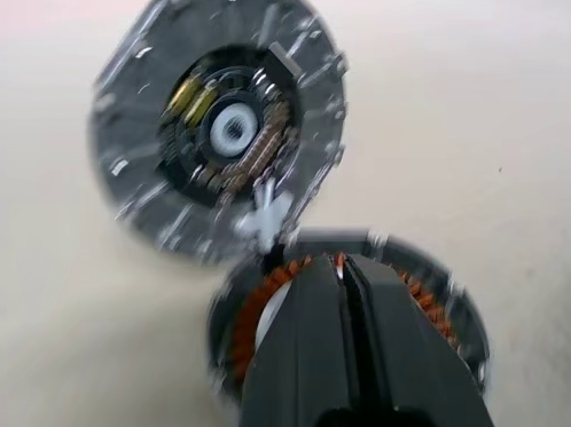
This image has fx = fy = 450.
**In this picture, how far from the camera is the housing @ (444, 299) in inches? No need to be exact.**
6 inches.

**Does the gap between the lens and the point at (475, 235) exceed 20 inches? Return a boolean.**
False

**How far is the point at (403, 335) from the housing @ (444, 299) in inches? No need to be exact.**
4 inches.

